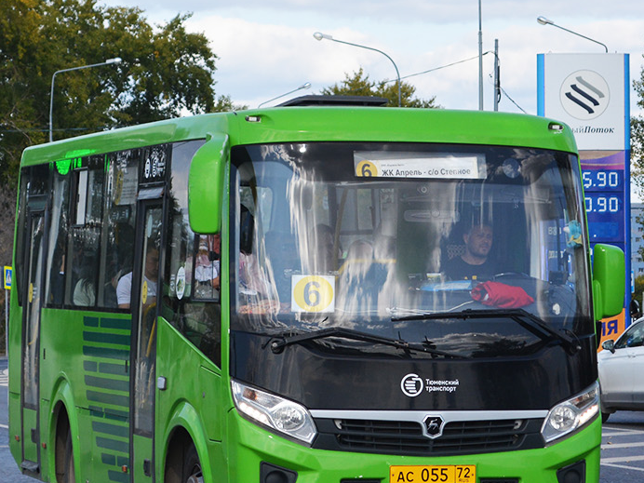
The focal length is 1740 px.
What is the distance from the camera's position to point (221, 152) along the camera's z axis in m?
10.2

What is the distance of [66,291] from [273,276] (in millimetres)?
3523

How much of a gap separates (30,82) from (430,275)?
64.0 metres

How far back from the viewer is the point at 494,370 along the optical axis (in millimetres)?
9964

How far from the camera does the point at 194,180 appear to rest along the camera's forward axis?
9760 mm

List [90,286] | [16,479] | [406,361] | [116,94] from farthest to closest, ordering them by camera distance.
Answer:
[116,94]
[16,479]
[90,286]
[406,361]

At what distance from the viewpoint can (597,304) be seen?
10522 mm

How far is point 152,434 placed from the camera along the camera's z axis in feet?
36.1

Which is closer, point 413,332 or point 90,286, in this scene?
point 413,332

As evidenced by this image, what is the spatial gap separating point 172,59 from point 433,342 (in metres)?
67.2

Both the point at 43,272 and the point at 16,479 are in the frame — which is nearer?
the point at 43,272

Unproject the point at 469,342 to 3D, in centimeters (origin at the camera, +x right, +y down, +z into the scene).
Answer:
(84, 57, 995)

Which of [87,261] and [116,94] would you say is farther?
[116,94]

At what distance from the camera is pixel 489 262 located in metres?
10.2

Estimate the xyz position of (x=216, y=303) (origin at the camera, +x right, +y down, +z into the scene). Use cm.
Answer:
(-61, 36, 1004)

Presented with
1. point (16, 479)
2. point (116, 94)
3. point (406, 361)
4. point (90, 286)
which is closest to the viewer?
point (406, 361)

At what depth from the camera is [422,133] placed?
34.0ft

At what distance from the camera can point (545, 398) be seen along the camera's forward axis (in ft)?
33.1

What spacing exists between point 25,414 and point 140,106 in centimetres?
6326

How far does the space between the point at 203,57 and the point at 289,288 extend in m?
69.4

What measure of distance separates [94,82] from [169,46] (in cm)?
368

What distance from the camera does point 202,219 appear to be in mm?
9674

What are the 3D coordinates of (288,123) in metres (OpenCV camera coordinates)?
(-0.20, -0.70, 10.26)
